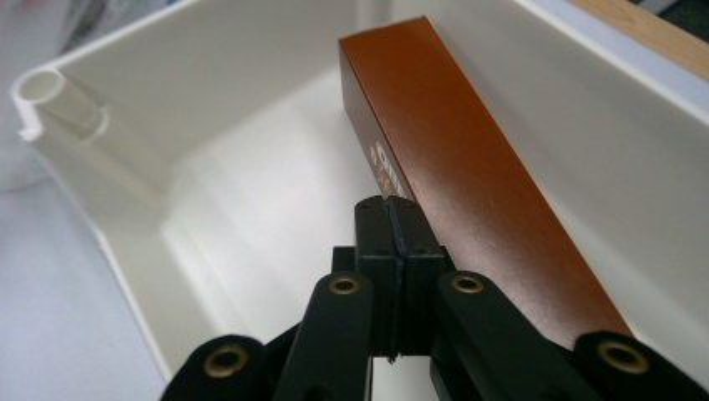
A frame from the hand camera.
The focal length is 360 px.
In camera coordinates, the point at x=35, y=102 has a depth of 13.9 centimeters.
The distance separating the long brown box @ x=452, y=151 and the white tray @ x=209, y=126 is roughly 14.1 centimeters.
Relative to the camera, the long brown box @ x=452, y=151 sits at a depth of 15.4 centimeters.
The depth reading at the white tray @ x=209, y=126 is 21.3 centimeters.
